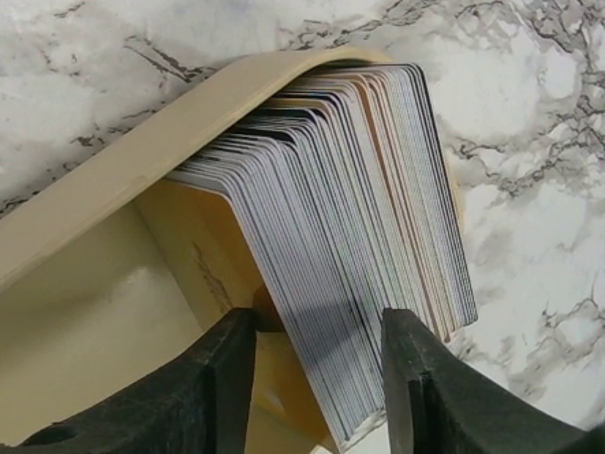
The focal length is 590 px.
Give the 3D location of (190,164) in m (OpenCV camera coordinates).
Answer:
(-0.025, -0.014, 0.138)

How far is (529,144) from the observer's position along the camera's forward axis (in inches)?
11.10

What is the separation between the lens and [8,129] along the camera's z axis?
152 millimetres

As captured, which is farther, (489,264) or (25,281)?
(489,264)

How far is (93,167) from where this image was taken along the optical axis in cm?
14.6

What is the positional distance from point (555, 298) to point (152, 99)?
256 millimetres

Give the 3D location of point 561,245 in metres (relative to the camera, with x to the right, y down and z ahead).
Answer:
(0.146, 0.010, 0.321)

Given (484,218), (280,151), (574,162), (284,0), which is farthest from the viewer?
(574,162)

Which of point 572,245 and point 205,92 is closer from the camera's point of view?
point 205,92

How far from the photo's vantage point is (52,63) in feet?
0.51

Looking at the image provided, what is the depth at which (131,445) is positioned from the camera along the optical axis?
67 mm

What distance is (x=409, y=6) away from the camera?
0.22 metres

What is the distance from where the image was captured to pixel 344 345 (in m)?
0.15

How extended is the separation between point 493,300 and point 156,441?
249 mm

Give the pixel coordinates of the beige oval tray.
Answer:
(37, 271)

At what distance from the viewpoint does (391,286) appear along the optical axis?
0.15m

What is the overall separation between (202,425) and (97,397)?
0.320ft

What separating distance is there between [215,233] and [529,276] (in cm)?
22.0
